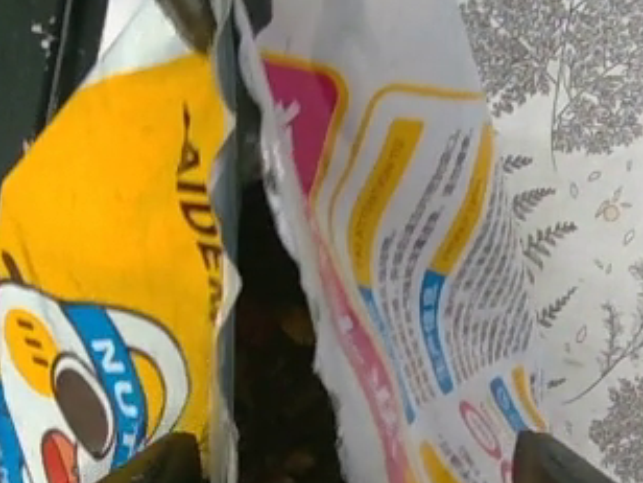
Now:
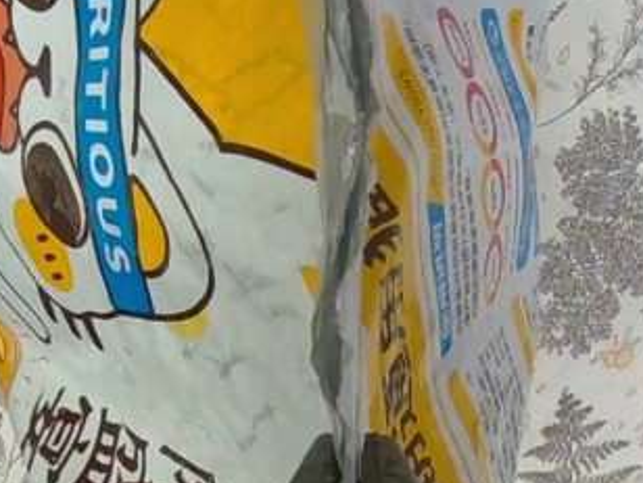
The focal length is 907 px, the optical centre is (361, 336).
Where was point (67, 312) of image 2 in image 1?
out of view
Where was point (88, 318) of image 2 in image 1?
out of view
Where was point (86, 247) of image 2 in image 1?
out of view
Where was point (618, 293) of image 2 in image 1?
out of view
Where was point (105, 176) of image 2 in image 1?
out of view
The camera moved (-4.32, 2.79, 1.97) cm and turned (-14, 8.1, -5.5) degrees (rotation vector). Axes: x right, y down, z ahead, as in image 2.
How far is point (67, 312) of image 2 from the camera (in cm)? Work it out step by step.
Match in image 1: out of view, so can't triangulate
Depth ~ 19.5 cm
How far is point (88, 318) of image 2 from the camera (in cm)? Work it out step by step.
Match in image 1: out of view, so can't triangulate
Depth ~ 19.0 cm
